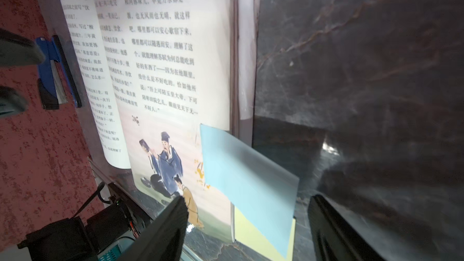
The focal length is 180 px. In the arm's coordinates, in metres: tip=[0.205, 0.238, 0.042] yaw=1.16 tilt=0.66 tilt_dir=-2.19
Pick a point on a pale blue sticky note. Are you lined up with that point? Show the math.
Pale blue sticky note: at (242, 183)
Where the gripper would land if lowered vertically: (277, 171)
Offset right in the picture ≈ -0.022 m
Offset up in the picture ≈ -0.013 m
Picture right, in the arm's axes = (cos(yaw), sin(yaw)) = (cos(1.16), sin(1.16)) = (0.399, 0.917)
Picture up, in the arm's axes = (-sin(yaw), cos(yaw)) = (-0.917, 0.399)
Move = offset right × picture right + offset up × picture up = -0.022 × (0.399, 0.917) + (-0.013) × (-0.917, 0.399) = (0.003, -0.025) m
Goal = tip + move = (0.205, 0.238) + (0.003, -0.025) = (0.208, 0.213) m
Distance to move = √(0.003² + (-0.025)²) = 0.025 m
Lined up (within 0.02 m)? 0.025 ≥ 0.02, so no
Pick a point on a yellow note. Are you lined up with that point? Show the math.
Yellow note: at (258, 234)
Where the gripper would land if lowered vertically: (277, 171)
Offset right in the picture ≈ -0.011 m
Offset up in the picture ≈ -0.062 m
Picture right, in the arm's axes = (cos(yaw), sin(yaw)) = (cos(1.16), sin(1.16)) = (0.399, 0.917)
Picture up, in the arm's axes = (-sin(yaw), cos(yaw)) = (-0.917, 0.399)
Move = offset right × picture right + offset up × picture up = -0.011 × (0.399, 0.917) + (-0.062) × (-0.917, 0.399) = (0.052, -0.035) m
Goal = tip + move = (0.205, 0.238) + (0.052, -0.035) = (0.257, 0.203) m
Distance to move = √(0.052² + (-0.035)²) = 0.063 m
Lined up (within 0.02 m)? 0.063 ≥ 0.02, so no
